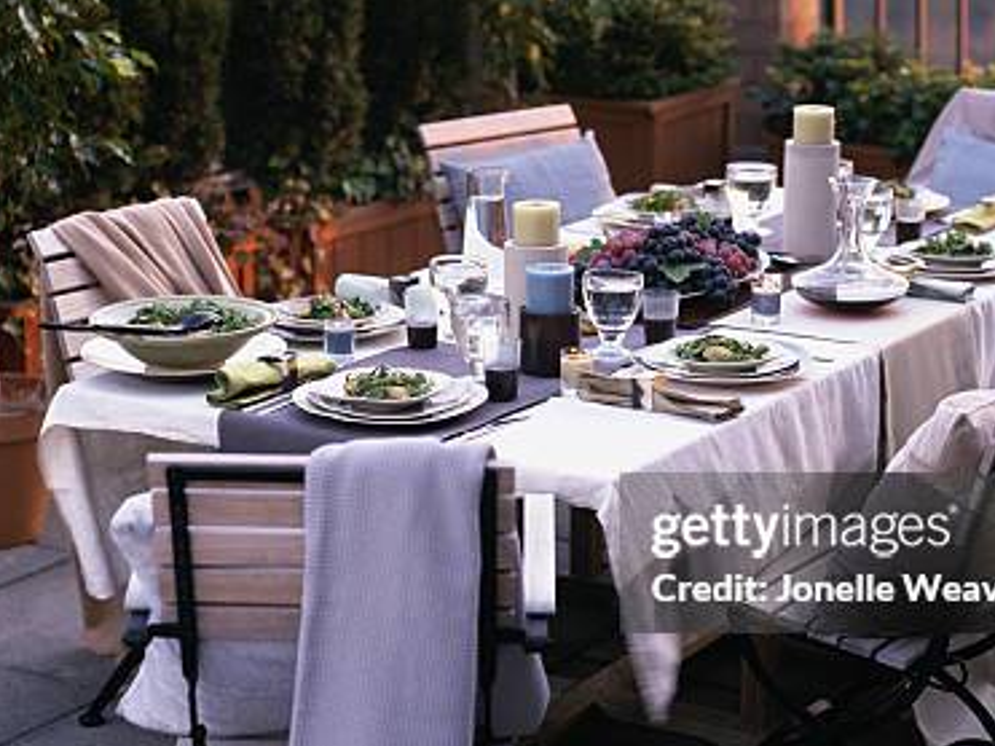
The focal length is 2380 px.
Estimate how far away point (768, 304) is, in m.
4.801
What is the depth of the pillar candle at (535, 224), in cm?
467.6
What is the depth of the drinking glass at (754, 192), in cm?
544.5
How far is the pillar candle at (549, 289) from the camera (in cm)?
449.2
